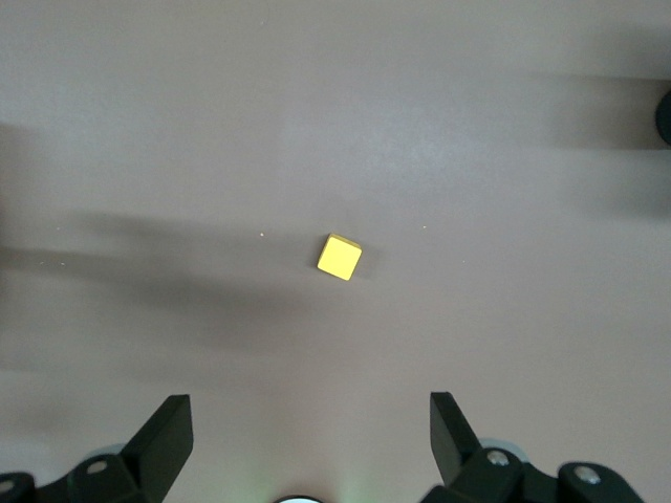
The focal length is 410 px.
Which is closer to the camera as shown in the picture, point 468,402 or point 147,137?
point 147,137

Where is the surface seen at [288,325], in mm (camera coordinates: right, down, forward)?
(-78, 114, 643)

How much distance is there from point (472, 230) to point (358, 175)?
191mm

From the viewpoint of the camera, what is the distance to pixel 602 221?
607mm

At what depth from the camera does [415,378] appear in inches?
25.88

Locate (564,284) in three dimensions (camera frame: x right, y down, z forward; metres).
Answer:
(0.351, 0.049, 0.626)

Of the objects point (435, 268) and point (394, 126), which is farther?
point (435, 268)

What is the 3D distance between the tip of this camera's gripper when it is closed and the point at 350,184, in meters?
0.47

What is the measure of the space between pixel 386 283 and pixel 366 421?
0.24 m

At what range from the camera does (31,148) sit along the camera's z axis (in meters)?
0.59

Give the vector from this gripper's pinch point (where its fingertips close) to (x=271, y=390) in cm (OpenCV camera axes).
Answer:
(-9.9, 16.5, 50.0)

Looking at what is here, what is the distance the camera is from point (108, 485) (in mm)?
96

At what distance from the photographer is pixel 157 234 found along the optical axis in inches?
24.32

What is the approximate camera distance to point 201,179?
0.60 m

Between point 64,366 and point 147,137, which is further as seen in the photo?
point 64,366

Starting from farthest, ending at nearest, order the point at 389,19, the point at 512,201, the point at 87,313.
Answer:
the point at 87,313
the point at 512,201
the point at 389,19

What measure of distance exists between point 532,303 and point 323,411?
1.238 feet

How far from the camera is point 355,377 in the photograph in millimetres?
658

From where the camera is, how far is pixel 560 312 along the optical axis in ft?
2.08

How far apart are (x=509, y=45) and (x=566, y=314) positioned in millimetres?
413

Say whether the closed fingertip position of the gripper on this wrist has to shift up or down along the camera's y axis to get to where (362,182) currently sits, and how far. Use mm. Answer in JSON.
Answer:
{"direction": "up", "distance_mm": 164}

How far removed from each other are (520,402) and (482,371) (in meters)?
0.09

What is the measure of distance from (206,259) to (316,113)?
0.28m

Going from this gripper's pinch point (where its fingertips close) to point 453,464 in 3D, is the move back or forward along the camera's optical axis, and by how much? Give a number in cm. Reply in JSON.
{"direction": "back", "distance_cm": 4.1}

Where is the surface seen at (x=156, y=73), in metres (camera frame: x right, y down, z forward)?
(-0.259, -0.256, 0.575)

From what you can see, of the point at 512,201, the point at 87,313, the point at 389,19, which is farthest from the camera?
the point at 87,313

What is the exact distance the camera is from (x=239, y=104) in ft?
1.91
